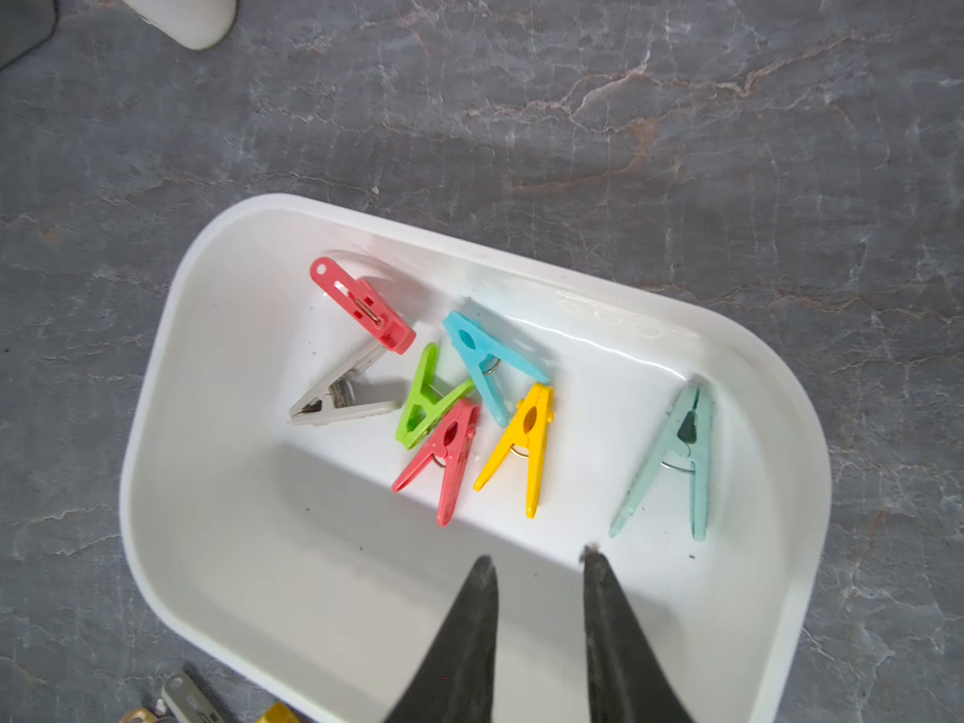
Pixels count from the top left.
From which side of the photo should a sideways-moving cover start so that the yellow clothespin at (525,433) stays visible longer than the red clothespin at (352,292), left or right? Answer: left
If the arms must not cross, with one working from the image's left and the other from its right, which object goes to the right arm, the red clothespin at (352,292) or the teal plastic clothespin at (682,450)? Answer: the teal plastic clothespin
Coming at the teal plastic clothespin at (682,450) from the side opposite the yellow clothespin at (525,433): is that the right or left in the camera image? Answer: right
